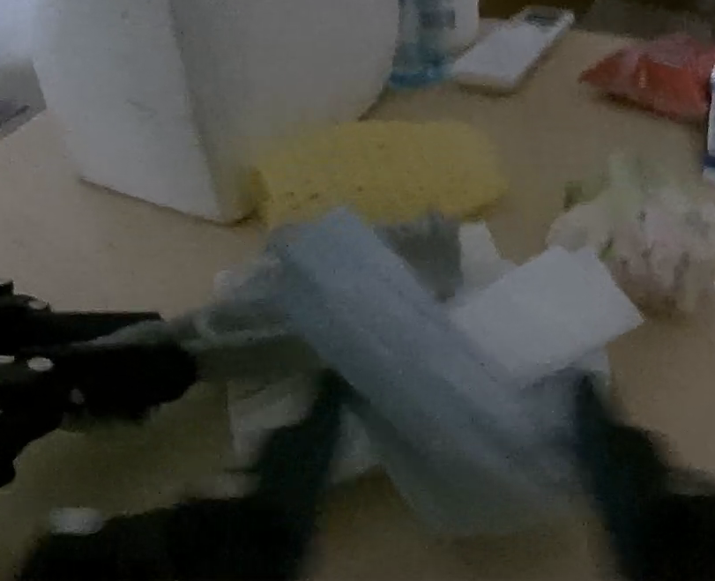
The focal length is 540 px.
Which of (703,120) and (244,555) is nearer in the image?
(244,555)

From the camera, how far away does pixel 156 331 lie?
0.169 metres

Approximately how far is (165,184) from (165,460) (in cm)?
14.9

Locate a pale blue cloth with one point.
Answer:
(420,375)

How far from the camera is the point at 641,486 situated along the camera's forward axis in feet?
0.240

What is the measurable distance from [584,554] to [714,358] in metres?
0.090

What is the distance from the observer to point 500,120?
306mm

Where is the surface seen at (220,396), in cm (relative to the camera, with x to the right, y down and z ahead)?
(-4.9, 3.8, 18.6)

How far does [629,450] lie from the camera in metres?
0.084

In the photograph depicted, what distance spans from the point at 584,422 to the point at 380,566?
2.88 inches

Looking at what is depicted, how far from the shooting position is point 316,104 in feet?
0.921

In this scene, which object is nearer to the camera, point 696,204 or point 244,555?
point 244,555

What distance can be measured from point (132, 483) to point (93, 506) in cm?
1.7

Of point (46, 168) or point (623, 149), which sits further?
point (46, 168)

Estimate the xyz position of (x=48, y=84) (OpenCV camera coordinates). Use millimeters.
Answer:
(-196, -118, 276)

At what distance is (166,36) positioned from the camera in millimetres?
194

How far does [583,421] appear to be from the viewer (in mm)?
99

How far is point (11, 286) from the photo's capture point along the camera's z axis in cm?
17.3
